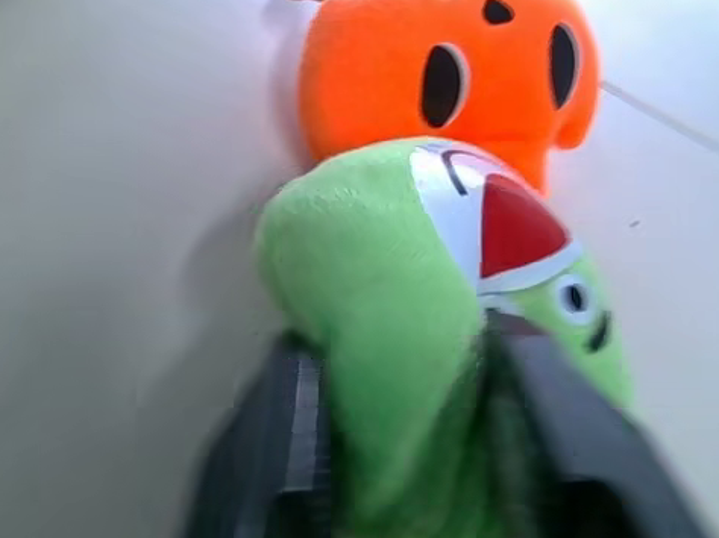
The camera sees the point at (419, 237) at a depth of 3.7 inches.
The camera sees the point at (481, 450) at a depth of 3.3 inches.
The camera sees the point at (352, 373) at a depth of 3.2 inches.
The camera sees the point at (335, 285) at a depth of 3.5 inches.
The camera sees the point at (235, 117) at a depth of 6.2 inches.
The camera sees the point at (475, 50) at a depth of 5.9 inches.
